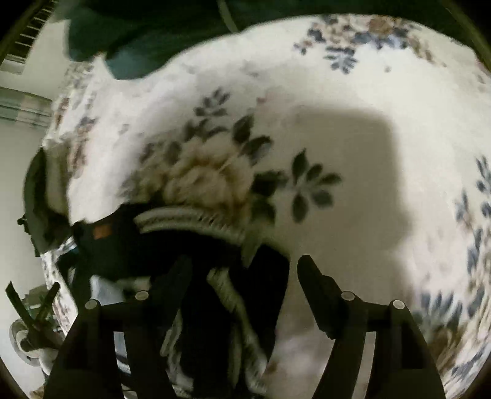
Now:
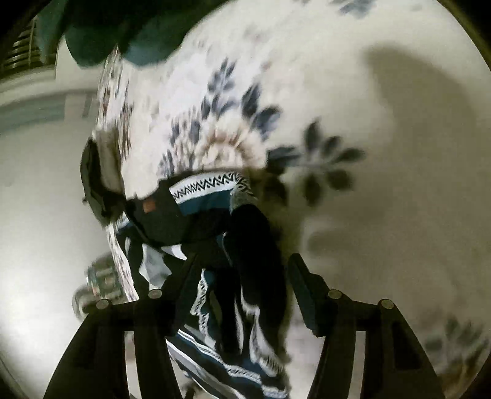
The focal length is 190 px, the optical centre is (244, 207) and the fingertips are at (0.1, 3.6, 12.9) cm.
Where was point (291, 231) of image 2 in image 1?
[278, 246]
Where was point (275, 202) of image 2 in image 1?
[262, 221]
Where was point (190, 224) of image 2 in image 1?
[161, 255]
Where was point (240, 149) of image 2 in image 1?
[225, 173]
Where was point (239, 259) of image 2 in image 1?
[227, 273]
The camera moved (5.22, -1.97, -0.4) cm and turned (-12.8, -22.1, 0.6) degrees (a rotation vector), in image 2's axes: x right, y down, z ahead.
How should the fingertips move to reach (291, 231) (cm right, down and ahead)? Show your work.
Match in image 1: (278, 246)
Lens distortion: small
Without the rotation = (278, 246) rotated by (12.8, 22.1, -0.6) degrees = (363, 204)
Parallax in x = 363 − 291 = 72 px
Pixels from centre = 363 − 244 = 119 px
Depth = (focal length × move right − pixels from centre × move ahead) / parallax = (190 × 5.22 − 119 × (-0.4)) / 72 = (991.8 − (-47.6)) / 72 = 1039.4 / 72 = 14.4 cm
Right of the camera = (x − centre x) × depth / focal length = (291 − 244) × 14.4 / 190 = 3.6 cm
Down from the camera = (y − centre y) × depth / focal length = (231 − 207) × 14.4 / 190 = 1.8 cm
From the fingertips = (right, down, depth) − fingertips = (3.6, 1.8, 14.4) − (0.1, 3.6, 12.9) = (3.5, -1.8, 1.5) cm
Is that point where the fingertips would close? no
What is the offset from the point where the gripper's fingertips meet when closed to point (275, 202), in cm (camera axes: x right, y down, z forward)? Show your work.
Match in image 1: (262, 221)
Lens distortion: small
Without the rotation = (262, 221) rotated by (12.8, 22.1, -0.6) degrees = (344, 176)
Parallax in x = 344 − 275 = 69 px
Pixels from centre = 344 − 244 = 100 px
Depth = (focal length × move right − pixels from centre × move ahead) / parallax = (190 × 5.22 − 100 × (-0.4)) / 69 = (991.8 − (-40)) / 69 = 1031.8 / 69 = 15.0 cm
Right of the camera = (x − centre x) × depth / focal length = (275 − 244) × 15.0 / 190 = 2.4 cm
Down from the camera = (y − centre y) × depth / focal length = (202 − 207) × 15.0 / 190 = -0.4 cm
From the fingertips = (right, down, depth) − fingertips = (2.4, -0.4, 15.0) − (0.1, 3.6, 12.9) = (2.3, -4.0, 2.1) cm
Is that point where the fingertips would close? no
